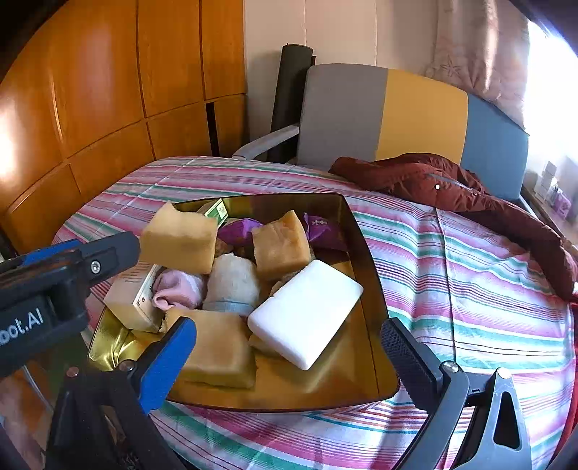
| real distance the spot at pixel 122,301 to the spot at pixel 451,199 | 21.6 inches |
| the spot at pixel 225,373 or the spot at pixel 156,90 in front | the spot at pixel 225,373 |
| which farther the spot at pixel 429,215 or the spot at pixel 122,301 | the spot at pixel 429,215 |
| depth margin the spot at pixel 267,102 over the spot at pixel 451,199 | 31.6 inches |
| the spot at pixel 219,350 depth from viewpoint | 6.2 inches |
